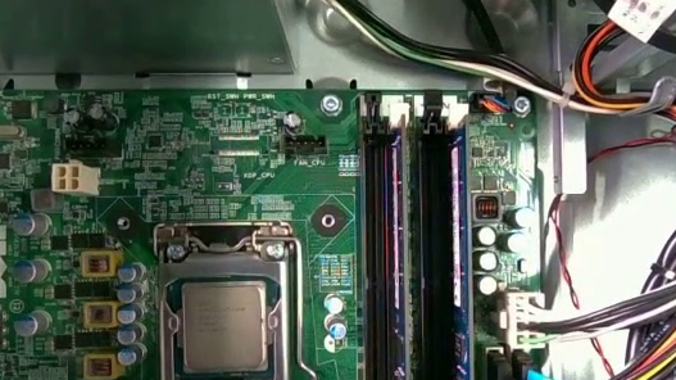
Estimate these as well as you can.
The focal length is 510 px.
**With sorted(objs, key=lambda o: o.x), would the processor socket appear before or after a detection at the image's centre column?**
before

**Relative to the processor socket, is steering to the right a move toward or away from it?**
away from

